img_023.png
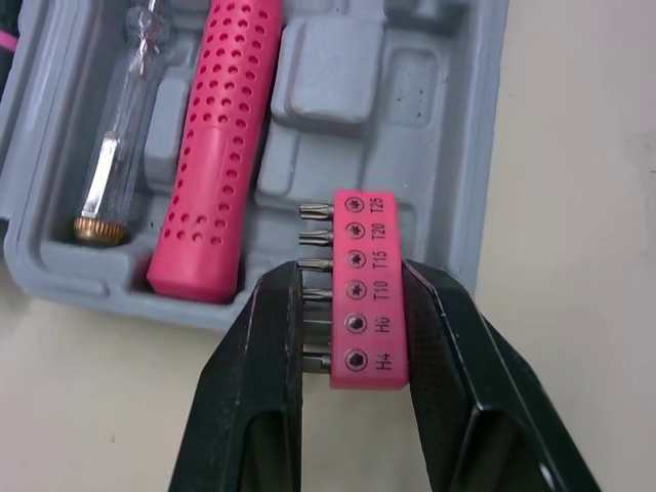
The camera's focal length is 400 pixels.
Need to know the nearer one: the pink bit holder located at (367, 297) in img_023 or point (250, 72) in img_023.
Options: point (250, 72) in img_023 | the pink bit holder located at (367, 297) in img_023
the pink bit holder located at (367, 297) in img_023

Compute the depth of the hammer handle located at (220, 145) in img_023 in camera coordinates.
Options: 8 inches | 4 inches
4 inches

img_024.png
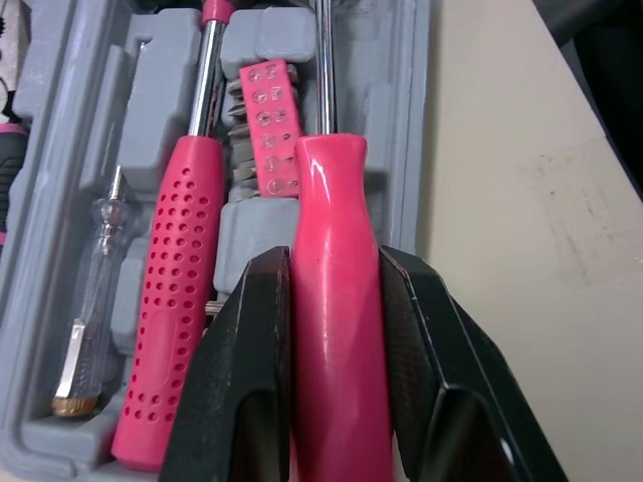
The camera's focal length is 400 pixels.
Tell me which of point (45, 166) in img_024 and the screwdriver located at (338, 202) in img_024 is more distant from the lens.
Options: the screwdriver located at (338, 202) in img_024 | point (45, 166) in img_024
point (45, 166) in img_024

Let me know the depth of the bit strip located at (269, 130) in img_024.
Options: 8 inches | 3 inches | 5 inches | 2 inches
5 inches

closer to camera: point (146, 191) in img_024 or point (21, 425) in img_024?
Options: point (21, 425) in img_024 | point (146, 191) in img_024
point (21, 425) in img_024

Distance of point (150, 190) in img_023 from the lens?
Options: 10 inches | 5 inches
5 inches

